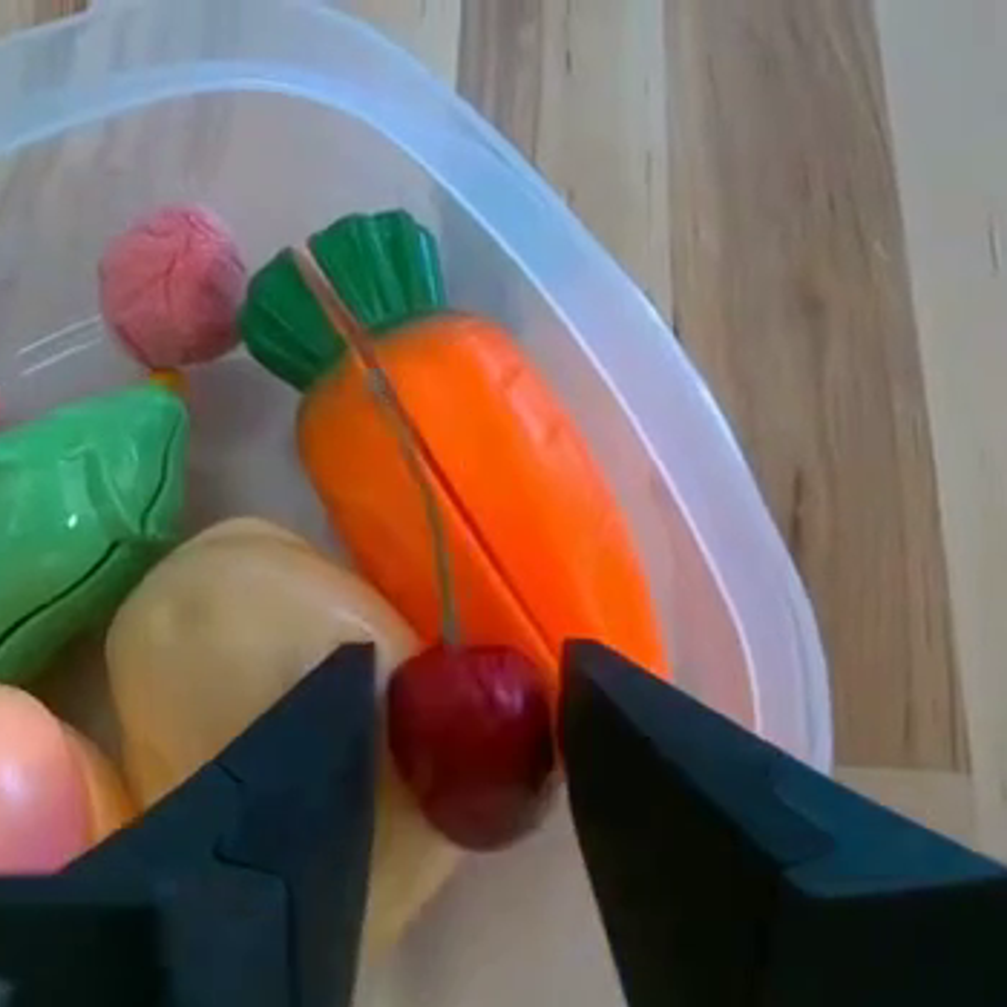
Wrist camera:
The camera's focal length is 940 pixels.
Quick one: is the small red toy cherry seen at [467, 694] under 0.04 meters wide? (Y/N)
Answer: Y
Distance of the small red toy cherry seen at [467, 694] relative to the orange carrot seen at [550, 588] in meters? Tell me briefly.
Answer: The distance is about 0.024 meters.
